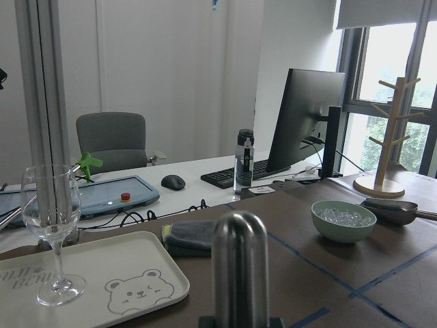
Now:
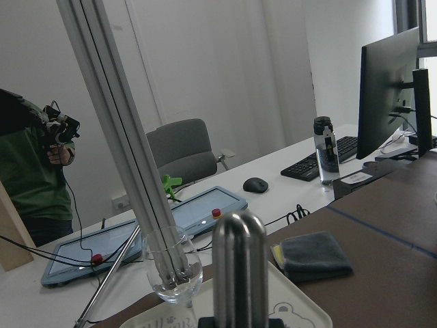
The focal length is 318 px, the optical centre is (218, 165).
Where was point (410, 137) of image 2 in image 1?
[319, 169]
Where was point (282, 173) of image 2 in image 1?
[202, 177]
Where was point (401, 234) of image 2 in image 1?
[278, 234]
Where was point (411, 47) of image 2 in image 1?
[334, 87]
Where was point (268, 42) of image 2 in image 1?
[223, 62]
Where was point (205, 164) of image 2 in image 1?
[134, 161]
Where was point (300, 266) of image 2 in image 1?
[180, 241]
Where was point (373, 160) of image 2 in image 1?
[283, 180]
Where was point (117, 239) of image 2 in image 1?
[12, 203]
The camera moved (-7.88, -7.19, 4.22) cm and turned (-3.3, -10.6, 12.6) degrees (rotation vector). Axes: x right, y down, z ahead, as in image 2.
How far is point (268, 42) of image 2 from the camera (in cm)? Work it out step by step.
In image 1: (223, 62)
Lens distortion: small
Without the rotation = (223, 62) rotated by (3.3, 10.6, -12.6) degrees = (257, 35)
Parallax in x = 257 - 268 = -11 px
Pixels from centre = 257 - 218 = 39 px
Depth = (focal length · move right - pixels from centre · move ahead) / parallax = (318 · (-7.88) - 39 · 4.22) / (-11) = (-2505.84 - 164.58) / (-11) = -2670.42 / (-11) = 242.8 cm
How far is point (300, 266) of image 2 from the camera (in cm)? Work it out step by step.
In image 1: (180, 241)
Lens distortion: small
Without the rotation = (180, 241) rotated by (3.3, 10.6, -12.6) degrees = (254, 222)
Parallax in x = 254 - 300 = -46 px
Pixels from centre = 254 - 218 = 36 px
Depth = (focal length · move right - pixels from centre · move ahead) / parallax = (318 · (-7.88) - 36 · 4.22) / (-46) = (-2505.84 - 151.92) / (-46) = -2657.76 / (-46) = 57.8 cm
